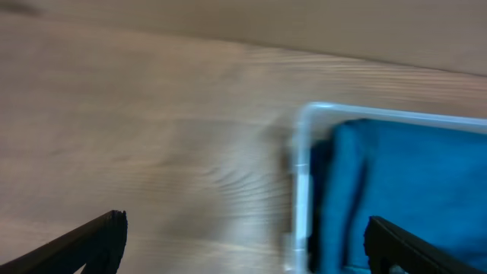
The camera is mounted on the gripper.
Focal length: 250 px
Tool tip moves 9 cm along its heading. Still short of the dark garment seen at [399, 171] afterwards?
Yes

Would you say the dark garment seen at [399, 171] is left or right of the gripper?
Right

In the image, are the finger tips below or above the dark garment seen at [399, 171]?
Below

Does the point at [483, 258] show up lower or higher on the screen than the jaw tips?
Lower

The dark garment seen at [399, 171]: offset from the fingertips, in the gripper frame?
19.6 cm right, 10.2 cm down, 18.9 cm forward

